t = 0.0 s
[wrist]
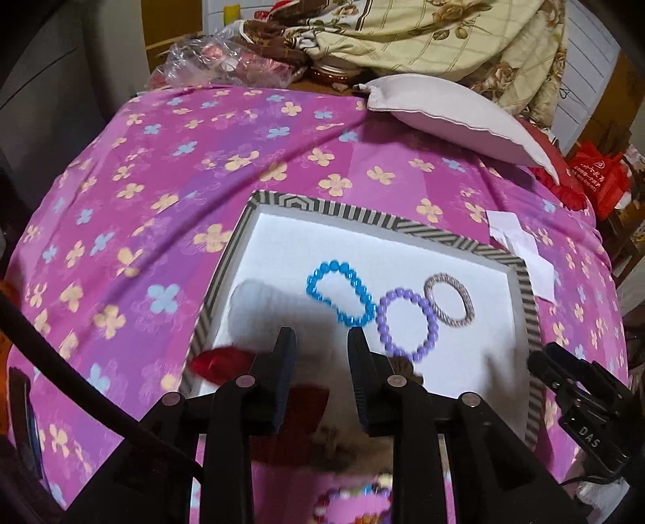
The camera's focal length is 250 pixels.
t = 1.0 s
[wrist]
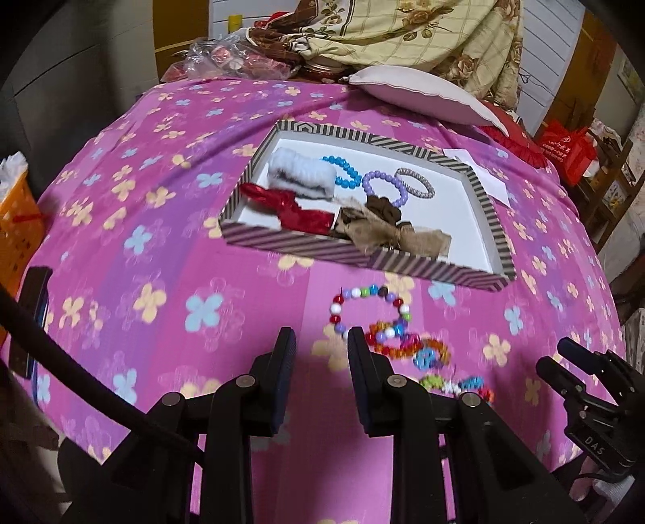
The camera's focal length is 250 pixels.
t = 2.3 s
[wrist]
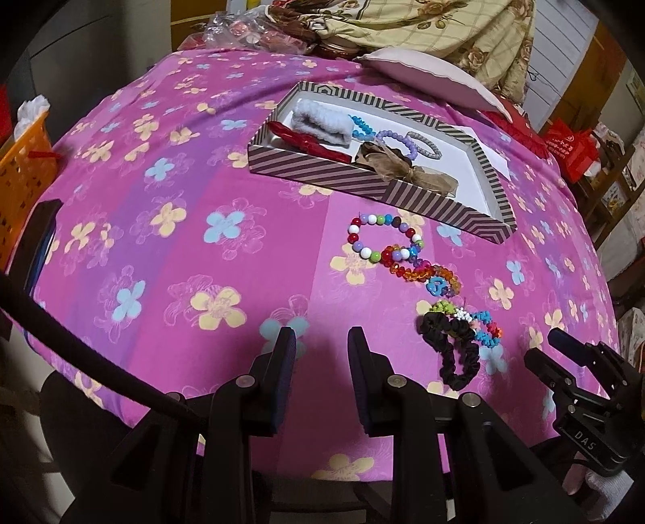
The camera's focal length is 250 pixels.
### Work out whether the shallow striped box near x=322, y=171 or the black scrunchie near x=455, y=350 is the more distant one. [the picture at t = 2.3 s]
shallow striped box

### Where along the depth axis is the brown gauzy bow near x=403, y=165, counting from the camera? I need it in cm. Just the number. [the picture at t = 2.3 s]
22.6

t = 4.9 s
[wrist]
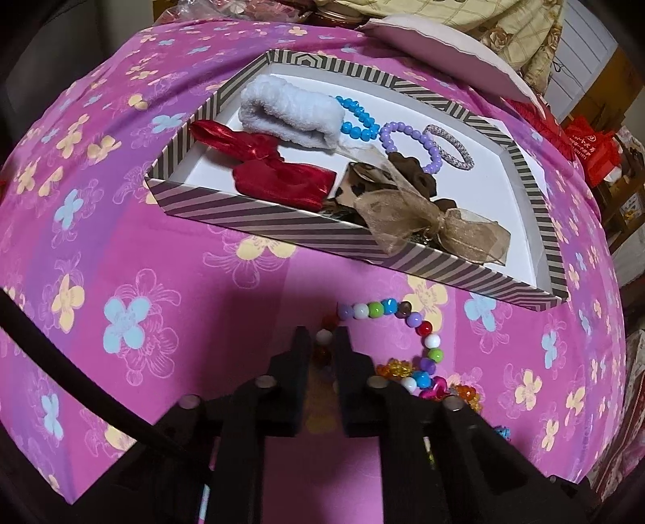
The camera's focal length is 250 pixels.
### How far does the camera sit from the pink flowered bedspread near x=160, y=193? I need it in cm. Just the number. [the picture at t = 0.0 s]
27.4

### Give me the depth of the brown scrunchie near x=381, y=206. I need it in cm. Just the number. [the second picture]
27.1

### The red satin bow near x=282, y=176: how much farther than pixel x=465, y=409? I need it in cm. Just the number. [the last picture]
6.2

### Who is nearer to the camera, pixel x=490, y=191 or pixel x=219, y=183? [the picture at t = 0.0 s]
pixel x=219, y=183

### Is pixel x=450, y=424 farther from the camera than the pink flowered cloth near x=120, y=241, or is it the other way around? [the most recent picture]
pink flowered cloth near x=120, y=241

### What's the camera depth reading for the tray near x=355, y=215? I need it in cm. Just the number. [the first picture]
24.5

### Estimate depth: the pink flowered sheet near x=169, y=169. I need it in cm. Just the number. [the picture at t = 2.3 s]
23.5

